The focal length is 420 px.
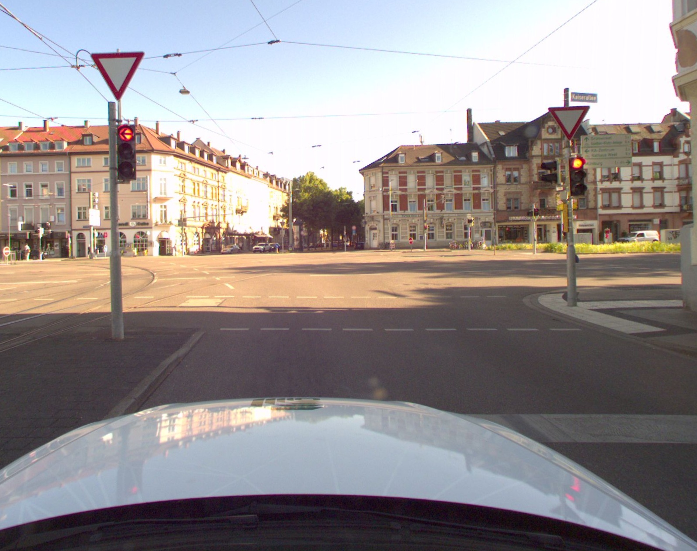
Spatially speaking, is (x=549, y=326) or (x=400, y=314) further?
(x=400, y=314)

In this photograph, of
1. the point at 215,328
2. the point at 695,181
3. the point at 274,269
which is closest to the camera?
the point at 215,328

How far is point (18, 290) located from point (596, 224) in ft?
220

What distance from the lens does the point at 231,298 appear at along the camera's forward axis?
10106mm

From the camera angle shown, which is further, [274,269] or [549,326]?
[274,269]

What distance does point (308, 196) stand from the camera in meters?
67.1

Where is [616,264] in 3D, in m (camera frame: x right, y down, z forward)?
(12.25, -0.66, 22.25)

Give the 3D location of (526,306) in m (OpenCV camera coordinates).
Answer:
(3.73, 0.62, 10.02)

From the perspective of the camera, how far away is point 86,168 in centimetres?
5191

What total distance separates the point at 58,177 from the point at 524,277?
195 feet

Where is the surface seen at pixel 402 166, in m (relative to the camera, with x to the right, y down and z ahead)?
(6.83, -14.59, 57.83)

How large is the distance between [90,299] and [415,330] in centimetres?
802

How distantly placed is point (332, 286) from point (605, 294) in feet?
22.2

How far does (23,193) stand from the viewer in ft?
167

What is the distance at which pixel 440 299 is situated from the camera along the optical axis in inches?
427

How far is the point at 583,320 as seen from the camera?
8.51 metres

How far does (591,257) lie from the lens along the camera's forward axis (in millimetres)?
26911

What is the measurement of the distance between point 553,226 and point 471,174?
12.7m

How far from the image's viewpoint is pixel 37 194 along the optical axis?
5112 centimetres

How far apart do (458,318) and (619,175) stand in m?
70.9

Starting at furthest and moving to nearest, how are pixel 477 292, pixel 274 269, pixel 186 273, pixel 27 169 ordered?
pixel 27 169 > pixel 274 269 > pixel 186 273 > pixel 477 292

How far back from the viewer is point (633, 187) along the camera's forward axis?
63248mm

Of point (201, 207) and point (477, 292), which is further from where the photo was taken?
point (201, 207)
